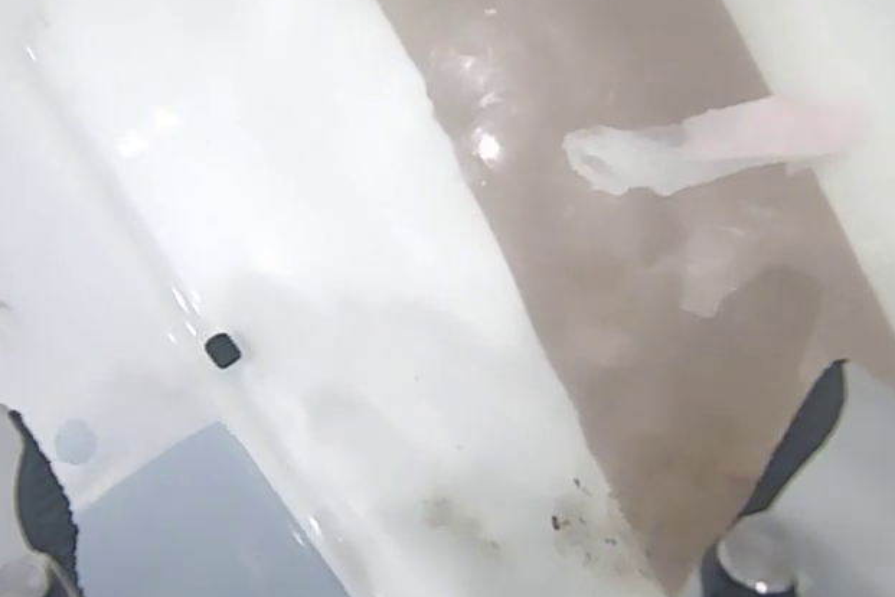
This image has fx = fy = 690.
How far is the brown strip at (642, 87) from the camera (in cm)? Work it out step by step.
Actual size ≈ 5.9 cm
Opposite edges: (464, 177), (742, 37)
Size in pixels = √((742 − 464)² + (177 − 37)²) = 311 px
Depth = focal length × actual size / size in pixels = 690 × 5.9 / 311 = 13.1 cm
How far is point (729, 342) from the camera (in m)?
0.138
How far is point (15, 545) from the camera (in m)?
0.088
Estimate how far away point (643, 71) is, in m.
0.134
